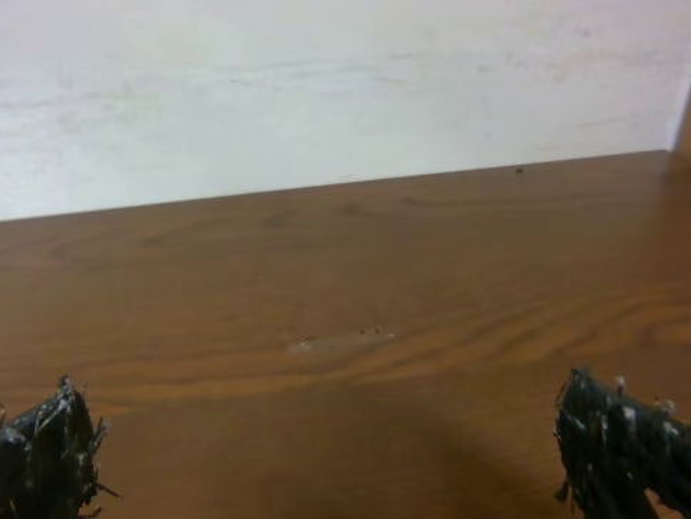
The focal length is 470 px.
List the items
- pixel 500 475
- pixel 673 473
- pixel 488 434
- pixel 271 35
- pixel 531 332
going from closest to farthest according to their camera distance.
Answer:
pixel 673 473 < pixel 500 475 < pixel 488 434 < pixel 531 332 < pixel 271 35

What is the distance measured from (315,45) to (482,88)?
21.1 cm

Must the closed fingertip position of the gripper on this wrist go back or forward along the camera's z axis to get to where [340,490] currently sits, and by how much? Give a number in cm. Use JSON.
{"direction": "forward", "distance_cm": 15.9}

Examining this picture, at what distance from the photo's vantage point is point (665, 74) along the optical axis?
1.984 ft

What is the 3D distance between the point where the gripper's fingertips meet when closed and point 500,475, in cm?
20.5

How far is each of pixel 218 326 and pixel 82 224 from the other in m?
0.291

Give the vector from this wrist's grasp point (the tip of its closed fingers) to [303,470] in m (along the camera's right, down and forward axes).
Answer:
(-0.018, 0.086, 0.170)

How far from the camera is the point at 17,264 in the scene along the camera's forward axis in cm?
47.2

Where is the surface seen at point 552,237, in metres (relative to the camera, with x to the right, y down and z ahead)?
(0.202, -0.022, 0.471)

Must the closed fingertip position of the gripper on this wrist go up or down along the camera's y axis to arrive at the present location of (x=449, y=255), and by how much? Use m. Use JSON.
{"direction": "up", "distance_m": 0.038}

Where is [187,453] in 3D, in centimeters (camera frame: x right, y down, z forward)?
(-9.5, 11.7, 27.6)

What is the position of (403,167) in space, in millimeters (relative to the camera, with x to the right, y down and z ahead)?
(75, -119, 615)

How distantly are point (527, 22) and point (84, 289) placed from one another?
562 millimetres

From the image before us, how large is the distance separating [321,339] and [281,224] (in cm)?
19.8

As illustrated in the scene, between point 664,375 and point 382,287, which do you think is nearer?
point 664,375

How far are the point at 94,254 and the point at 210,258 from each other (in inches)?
5.25

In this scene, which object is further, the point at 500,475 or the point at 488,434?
the point at 488,434

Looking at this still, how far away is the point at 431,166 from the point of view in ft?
2.035

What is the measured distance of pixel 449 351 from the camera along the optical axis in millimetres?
341

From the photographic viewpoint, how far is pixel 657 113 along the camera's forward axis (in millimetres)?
630

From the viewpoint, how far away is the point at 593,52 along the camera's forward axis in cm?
57.7

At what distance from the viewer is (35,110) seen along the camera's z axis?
1.658 ft

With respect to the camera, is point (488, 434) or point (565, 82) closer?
point (488, 434)

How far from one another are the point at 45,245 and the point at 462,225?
0.461 meters

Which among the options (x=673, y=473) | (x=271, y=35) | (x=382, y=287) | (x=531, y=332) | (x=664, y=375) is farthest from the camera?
(x=271, y=35)

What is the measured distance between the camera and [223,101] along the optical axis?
1.755ft

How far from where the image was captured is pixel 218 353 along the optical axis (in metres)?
0.348
